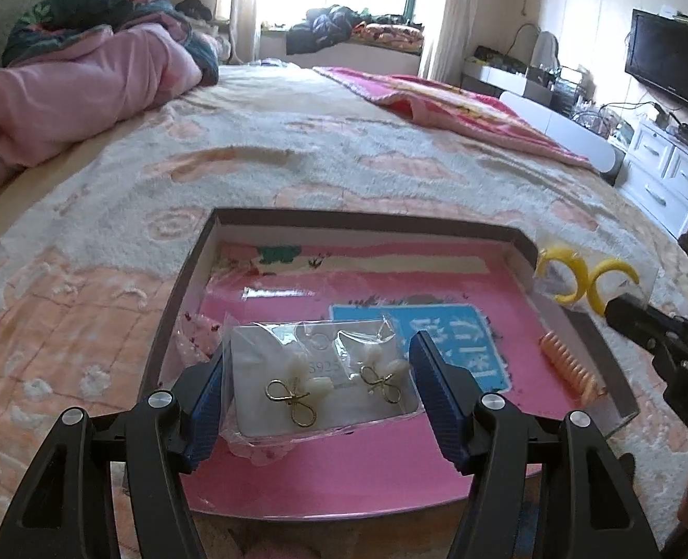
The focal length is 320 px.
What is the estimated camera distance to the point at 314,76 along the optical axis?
45.26 inches

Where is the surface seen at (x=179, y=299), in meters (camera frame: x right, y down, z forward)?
(-0.099, 0.013, 0.175)

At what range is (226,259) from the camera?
254 mm

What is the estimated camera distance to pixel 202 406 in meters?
0.075

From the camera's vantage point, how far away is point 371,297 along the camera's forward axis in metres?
0.245

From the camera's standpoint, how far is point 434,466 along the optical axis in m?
0.150

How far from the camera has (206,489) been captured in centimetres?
12.2

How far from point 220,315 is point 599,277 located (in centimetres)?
24.9

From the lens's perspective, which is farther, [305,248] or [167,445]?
[305,248]

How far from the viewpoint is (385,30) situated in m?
2.090

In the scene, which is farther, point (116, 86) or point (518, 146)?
point (518, 146)

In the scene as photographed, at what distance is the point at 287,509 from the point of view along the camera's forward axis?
12.4 centimetres

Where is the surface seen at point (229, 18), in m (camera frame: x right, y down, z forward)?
(-0.804, -1.878, 1.632)

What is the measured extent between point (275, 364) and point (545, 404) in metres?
0.196

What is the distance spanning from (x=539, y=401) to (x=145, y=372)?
0.245 m

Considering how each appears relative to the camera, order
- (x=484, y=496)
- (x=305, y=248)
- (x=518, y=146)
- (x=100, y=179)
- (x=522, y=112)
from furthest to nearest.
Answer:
(x=522, y=112), (x=518, y=146), (x=100, y=179), (x=305, y=248), (x=484, y=496)

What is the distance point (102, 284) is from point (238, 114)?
1.624ft

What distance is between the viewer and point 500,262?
0.306 metres

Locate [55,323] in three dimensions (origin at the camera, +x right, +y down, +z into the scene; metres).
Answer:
(-0.220, 0.038, 0.169)

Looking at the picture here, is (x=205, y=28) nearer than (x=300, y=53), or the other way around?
(x=205, y=28)

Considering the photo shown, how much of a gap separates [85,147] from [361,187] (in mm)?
495

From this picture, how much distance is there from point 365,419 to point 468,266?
0.763 ft

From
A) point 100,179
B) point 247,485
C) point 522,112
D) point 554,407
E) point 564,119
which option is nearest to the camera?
point 247,485
